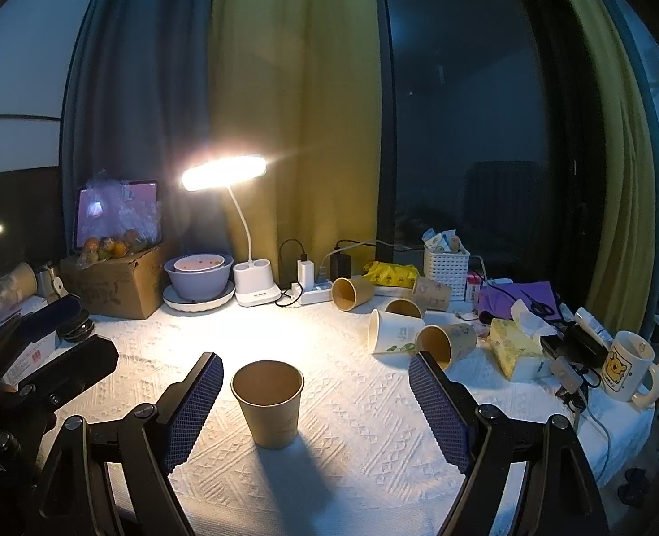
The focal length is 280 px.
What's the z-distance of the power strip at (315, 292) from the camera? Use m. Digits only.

0.611

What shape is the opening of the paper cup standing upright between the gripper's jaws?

The cup's opening is round.

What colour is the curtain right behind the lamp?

Yellow

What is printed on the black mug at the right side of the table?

The mug is white, with a cartoon animal on it.

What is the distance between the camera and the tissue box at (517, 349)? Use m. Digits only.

0.334

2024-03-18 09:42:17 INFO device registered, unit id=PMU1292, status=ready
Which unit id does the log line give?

PMU1292

